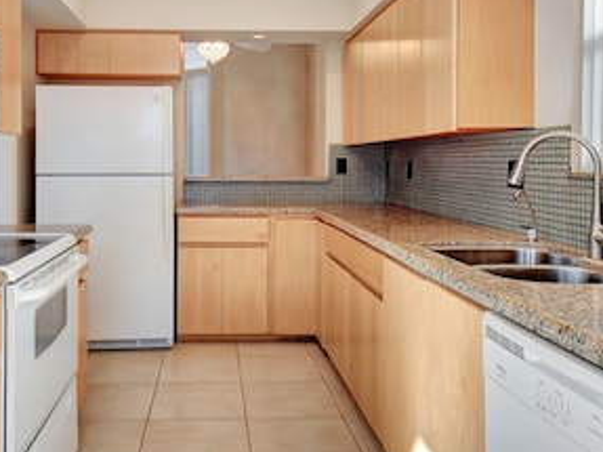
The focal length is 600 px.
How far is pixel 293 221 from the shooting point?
3.84m

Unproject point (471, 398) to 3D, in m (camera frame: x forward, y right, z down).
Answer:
(1.64, 0.43, 0.44)

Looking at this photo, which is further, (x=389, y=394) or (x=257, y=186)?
(x=257, y=186)

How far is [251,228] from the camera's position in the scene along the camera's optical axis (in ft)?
12.5

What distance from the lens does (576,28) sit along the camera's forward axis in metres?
2.25

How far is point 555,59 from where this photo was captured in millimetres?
2341

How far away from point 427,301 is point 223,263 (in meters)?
2.06

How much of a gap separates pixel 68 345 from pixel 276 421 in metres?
1.04

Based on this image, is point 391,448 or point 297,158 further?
point 297,158

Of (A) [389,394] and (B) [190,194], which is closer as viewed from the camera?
(A) [389,394]

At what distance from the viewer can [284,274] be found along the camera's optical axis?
12.6 ft

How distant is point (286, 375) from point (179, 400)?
2.16 feet

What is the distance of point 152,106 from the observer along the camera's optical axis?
3456 mm

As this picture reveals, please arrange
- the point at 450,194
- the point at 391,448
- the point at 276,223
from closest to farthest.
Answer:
the point at 391,448, the point at 450,194, the point at 276,223

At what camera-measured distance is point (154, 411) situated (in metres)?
2.82

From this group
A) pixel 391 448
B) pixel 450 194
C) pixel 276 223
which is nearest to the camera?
pixel 391 448

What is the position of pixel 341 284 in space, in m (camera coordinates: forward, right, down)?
(3.21, 0.19, 0.30)

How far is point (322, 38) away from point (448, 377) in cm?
283

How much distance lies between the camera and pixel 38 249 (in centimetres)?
195

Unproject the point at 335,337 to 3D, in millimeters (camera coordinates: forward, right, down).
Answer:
(3368, 165, 596)

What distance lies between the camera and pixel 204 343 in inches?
151

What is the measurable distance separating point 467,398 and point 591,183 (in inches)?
36.0

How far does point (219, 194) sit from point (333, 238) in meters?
1.16
